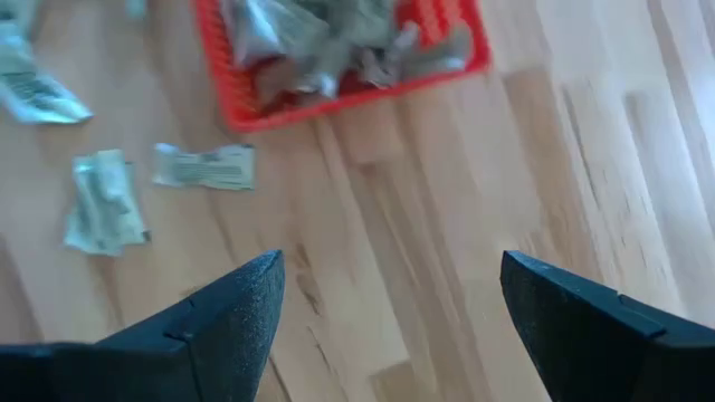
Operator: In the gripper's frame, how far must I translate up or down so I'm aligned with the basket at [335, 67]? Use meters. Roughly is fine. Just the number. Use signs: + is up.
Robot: 0.05
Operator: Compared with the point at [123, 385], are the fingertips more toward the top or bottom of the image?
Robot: Top
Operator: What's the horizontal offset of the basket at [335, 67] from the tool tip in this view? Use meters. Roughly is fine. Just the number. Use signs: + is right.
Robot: -0.03
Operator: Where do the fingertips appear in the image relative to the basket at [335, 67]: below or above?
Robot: Below
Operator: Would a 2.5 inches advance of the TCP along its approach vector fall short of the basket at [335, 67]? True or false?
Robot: True
